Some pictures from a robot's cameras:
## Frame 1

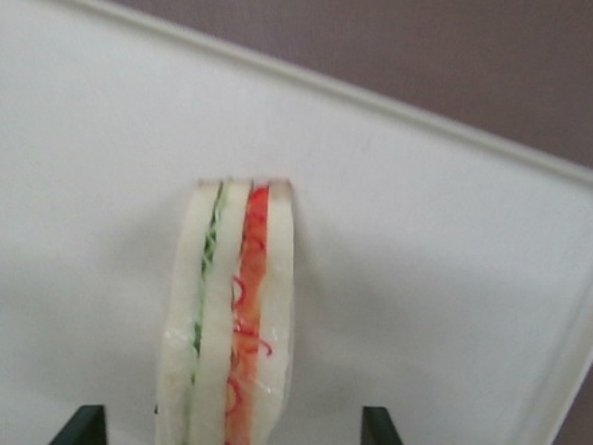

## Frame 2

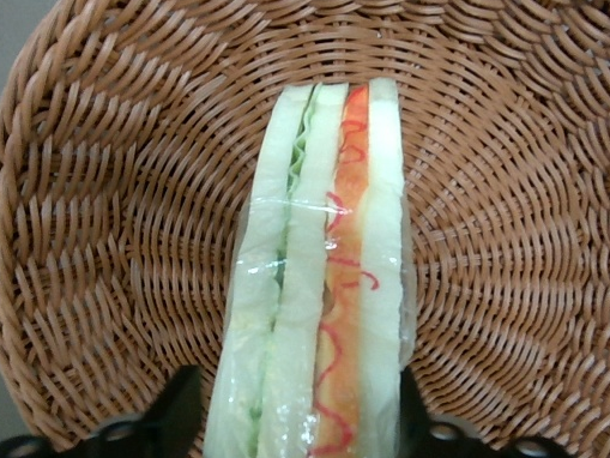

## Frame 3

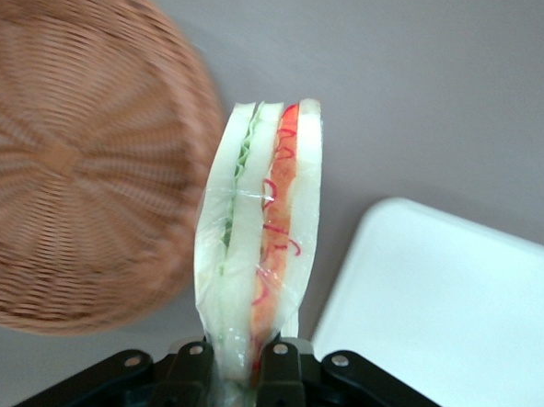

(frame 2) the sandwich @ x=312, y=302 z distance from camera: 5.2 inches.
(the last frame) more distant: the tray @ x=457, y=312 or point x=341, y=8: The tray @ x=457, y=312.
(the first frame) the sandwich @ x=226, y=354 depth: 7.9 inches.
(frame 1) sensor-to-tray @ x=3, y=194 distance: 9.8 inches.
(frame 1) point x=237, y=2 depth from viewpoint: 9.6 inches.
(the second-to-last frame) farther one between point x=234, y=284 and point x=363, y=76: Point x=363, y=76.
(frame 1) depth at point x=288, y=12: 9.6 inches.
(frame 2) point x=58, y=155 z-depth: 7.4 inches.
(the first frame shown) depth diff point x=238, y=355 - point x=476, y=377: -2.8 inches.
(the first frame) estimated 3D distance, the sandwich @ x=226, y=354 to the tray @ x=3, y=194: 5.6 inches.
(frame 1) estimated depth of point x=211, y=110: 9.8 inches.
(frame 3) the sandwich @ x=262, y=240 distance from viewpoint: 5.4 inches.
